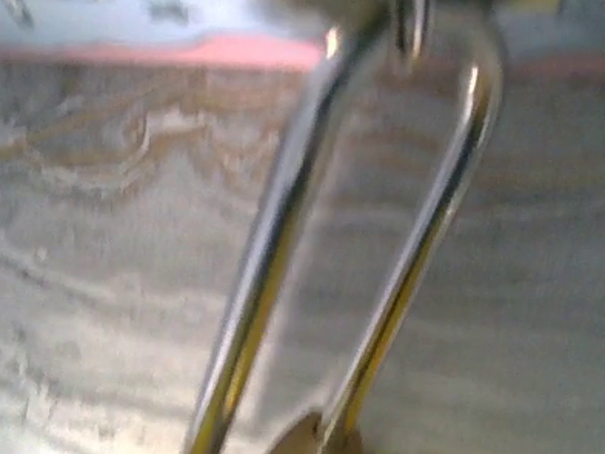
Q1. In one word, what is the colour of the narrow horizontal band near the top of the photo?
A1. Pink.

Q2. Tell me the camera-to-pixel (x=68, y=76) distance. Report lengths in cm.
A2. 10.0 cm

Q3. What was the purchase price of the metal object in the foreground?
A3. The photo cannot show this.

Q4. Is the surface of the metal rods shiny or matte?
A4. Shiny.

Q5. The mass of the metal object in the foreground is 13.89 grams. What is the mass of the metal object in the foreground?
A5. The metal object in the foreground has a mass of 13.89 grams.

